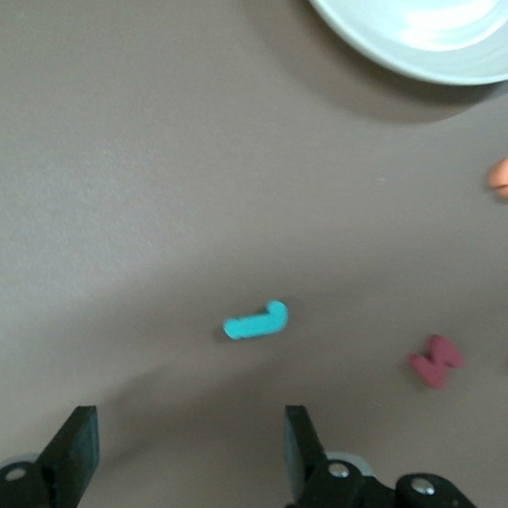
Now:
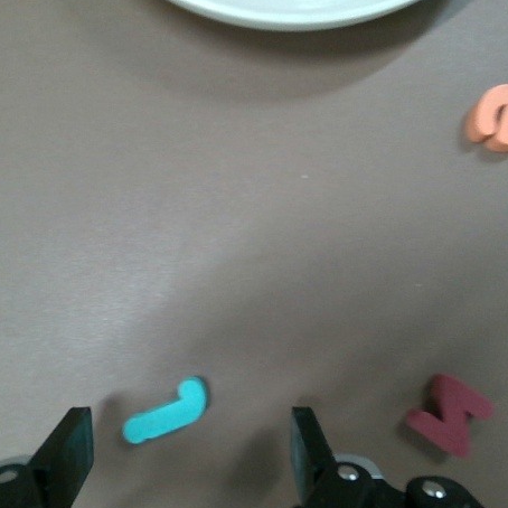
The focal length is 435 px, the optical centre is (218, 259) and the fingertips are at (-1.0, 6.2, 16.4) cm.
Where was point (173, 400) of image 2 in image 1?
[263, 313]
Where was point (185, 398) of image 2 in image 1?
[272, 313]
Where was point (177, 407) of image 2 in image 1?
[266, 318]
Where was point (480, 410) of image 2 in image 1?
[457, 361]
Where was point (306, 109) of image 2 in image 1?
[391, 131]
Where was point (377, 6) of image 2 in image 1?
[455, 78]
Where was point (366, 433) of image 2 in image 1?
[379, 364]
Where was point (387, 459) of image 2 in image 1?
[390, 382]
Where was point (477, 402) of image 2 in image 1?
[455, 356]
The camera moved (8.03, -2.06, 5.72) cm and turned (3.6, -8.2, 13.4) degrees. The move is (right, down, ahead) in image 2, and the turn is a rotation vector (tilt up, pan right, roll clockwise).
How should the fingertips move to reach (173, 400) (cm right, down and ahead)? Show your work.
In image 1: (263, 313)
Lens distortion: small
With the camera's turn undone = (263, 313) rotated by (-3.6, 8.2, -13.4) degrees = (343, 323)
Disparity in x = 343 − 173 = 170 px
Pixels from centre = 343 − 218 = 125 px
Depth = (focal length × move right − pixels from centre × move ahead) / disparity = (435 × 8.03 − 125 × 5.72) / 170 = (3493.05 − 715) / 170 = 2778.05 / 170 = 16.3 cm
Right of the camera = (x − centre x) × depth / focal length = (173 − 218) × 16.3 / 435 = -1.7 cm
Down from the camera = (y − centre y) × depth / focal length = (400 − 259) × 16.3 / 435 = 5.3 cm
Offset = (right, down, depth) − fingertips = (-1.7, 5.3, 16.3) − (-1.0, 6.2, 16.4) = (-0.7, -0.9, -0.1) cm
Between the fingers? yes
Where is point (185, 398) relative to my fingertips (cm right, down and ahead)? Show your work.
In image 1: (272, 313)
Lens distortion: small
With the camera's turn undone = (272, 313) rotated by (-3.6, 8.2, -13.4) degrees = (352, 321)
Disparity in x = 352 − 185 = 167 px
Pixels from centre = 352 − 218 = 134 px
Depth = (focal length × move right − pixels from centre × move ahead) / disparity = (435 × 8.03 − 134 × 5.72) / 167 = (3493.05 − 766.48) / 167 = 2726.57 / 167 = 16.3 cm
Right of the camera = (x − centre x) × depth / focal length = (185 − 218) × 16.3 / 435 = -1.2 cm
Down from the camera = (y − centre y) × depth / focal length = (398 − 259) × 16.3 / 435 = 5.2 cm
Offset = (right, down, depth) − fingertips = (-1.2, 5.2, 16.3) − (-1.0, 6.2, 16.4) = (-0.2, -1.0, -0.1) cm
Between the fingers? maybe
